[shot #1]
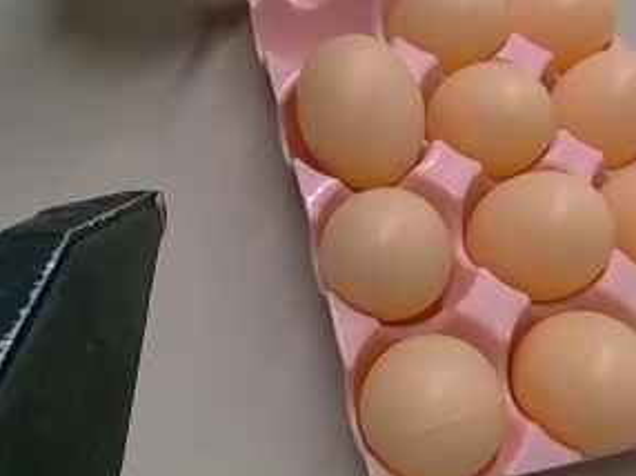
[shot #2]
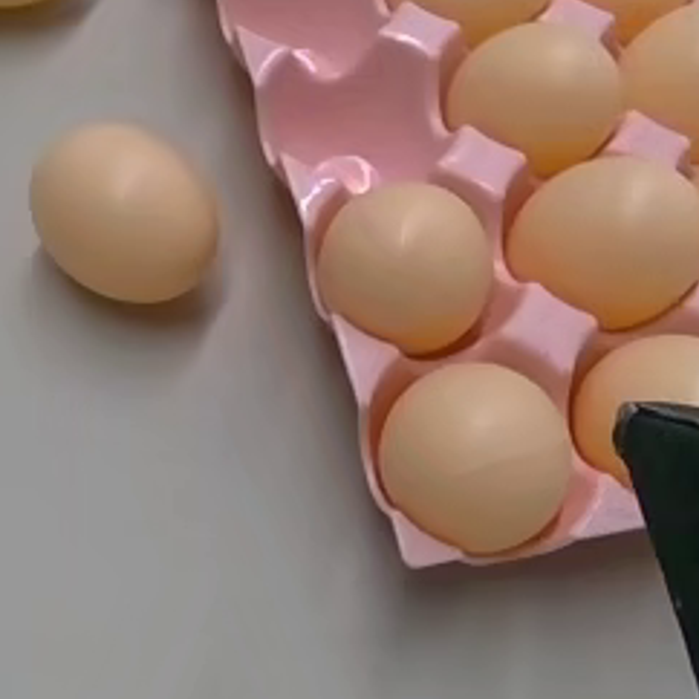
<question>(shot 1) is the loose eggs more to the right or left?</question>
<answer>Right.</answer>
